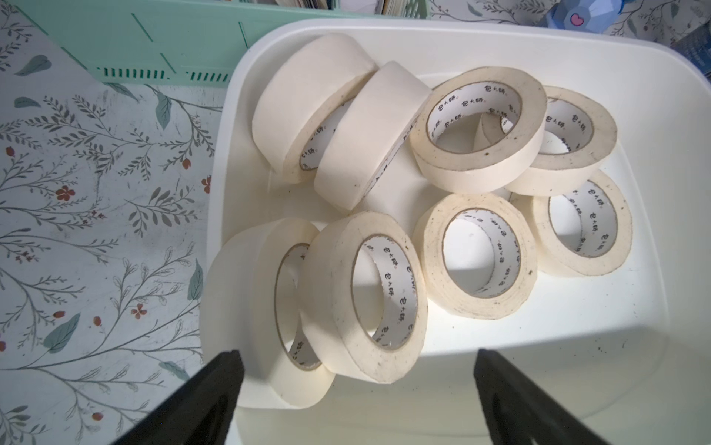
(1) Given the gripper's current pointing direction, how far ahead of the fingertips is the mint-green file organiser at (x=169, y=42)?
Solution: 19.9 centimeters or so.
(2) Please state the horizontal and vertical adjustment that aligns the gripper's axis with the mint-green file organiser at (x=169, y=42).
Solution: Jog 16.3 centimeters to the left and 12.1 centimeters up.
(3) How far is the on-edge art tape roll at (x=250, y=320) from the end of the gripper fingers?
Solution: roughly 6.1 centimeters
